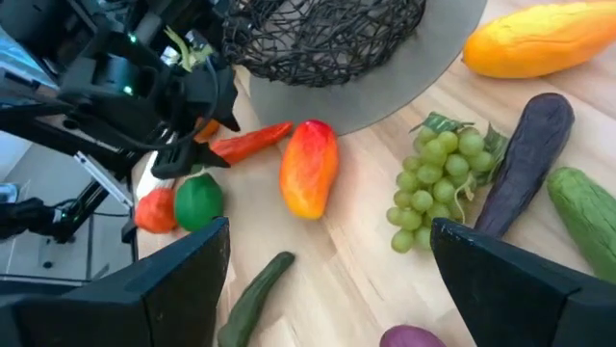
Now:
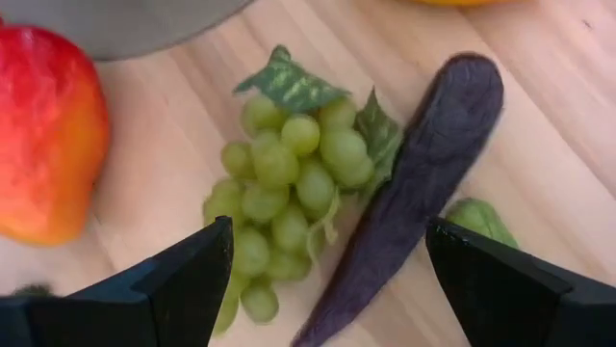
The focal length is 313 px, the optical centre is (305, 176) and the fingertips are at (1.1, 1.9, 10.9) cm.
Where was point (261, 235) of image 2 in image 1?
[427, 192]
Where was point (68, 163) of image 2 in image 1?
[324, 174]
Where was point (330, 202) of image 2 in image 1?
[467, 176]
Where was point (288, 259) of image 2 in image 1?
[443, 208]
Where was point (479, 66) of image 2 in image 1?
[550, 97]
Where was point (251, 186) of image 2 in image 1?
[421, 167]
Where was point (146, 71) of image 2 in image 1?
[358, 138]
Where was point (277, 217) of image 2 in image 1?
[436, 183]
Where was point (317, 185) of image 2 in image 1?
[458, 163]
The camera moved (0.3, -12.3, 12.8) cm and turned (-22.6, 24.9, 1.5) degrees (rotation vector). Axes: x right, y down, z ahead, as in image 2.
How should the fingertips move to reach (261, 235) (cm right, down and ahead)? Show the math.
In image 1: (427, 192)
Lens distortion: small
Corrected for the turn = (427, 192) rotated by (22.6, -24.9, -1.5) degrees = (285, 64)
Parallax in y = 64 - 235 = -171 px
Pixels from centre = 64 - 176 = -112 px
Depth = (focal length * move down - pixels from centre * move ahead) / parallax = (313 * (-12.3) - (-112) * 12.8) / (-171) = (-3849.9 - (-1433.6)) / (-171) = -2416.3 / (-171) = 14.1 cm
Right of the camera = (x - centre x) * depth / focal length = (261 - 305) * 14.1 / 313 = -2.0 cm
Down from the camera = (y - centre y) * depth / focal length = (235 - 176) * 14.1 / 313 = 2.7 cm
Offset = (right, down, depth) - fingertips = (-2.0, 2.7, 14.1) - (1.1, 1.9, 10.9) = (-3.1, 0.8, 3.2) cm
Is that point where the fingertips would close? no
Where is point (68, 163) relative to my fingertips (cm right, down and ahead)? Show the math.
In image 1: (324, 174)
Lens distortion: small
Corrected for the turn = (324, 174) rotated by (22.6, -24.9, -1.5) degrees = (173, 37)
Parallax in y = 37 - 163 = -126 px
Pixels from centre = 37 - 176 = -139 px
Depth = (focal length * move down - pixels from centre * move ahead) / parallax = (313 * (-12.3) - (-139) * 12.8) / (-126) = (-3849.9 - (-1779.2)) / (-126) = -2070.7 / (-126) = 16.4 cm
Right of the camera = (x - centre x) * depth / focal length = (68 - 305) * 16.4 / 313 = -12.4 cm
Down from the camera = (y - centre y) * depth / focal length = (163 - 176) * 16.4 / 313 = -0.7 cm
Offset = (right, down, depth) - fingertips = (-12.4, -0.7, 16.4) - (1.1, 1.9, 10.9) = (-13.5, -2.6, 5.5) cm
Is that point where the fingertips would close? no
